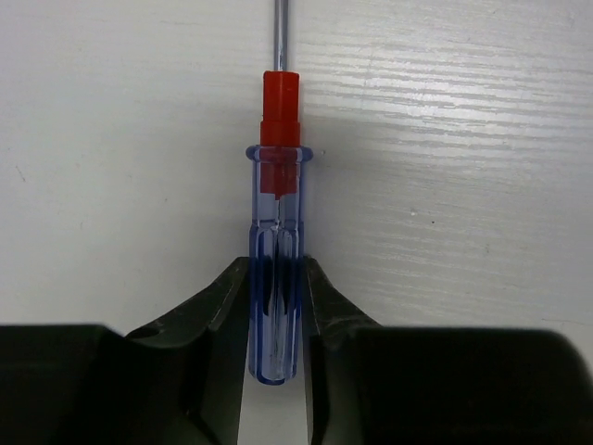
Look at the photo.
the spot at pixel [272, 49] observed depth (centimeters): 13.4
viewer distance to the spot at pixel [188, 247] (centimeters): 15.7
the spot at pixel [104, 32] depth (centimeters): 14.1
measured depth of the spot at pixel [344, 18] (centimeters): 12.8
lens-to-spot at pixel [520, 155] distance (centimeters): 13.0
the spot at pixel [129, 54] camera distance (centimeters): 14.2
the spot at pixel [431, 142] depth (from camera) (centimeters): 13.3
